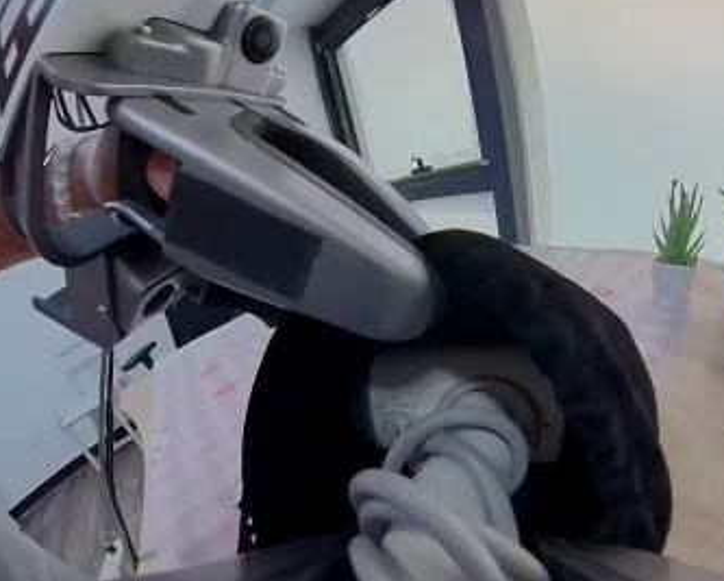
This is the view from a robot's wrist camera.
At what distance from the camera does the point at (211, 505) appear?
233 mm

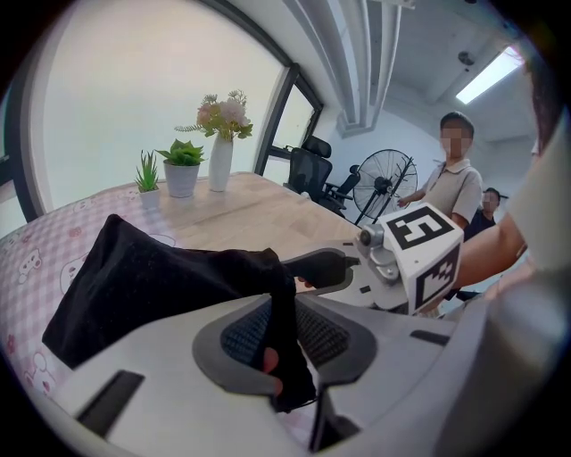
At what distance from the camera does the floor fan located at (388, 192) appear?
1322 mm

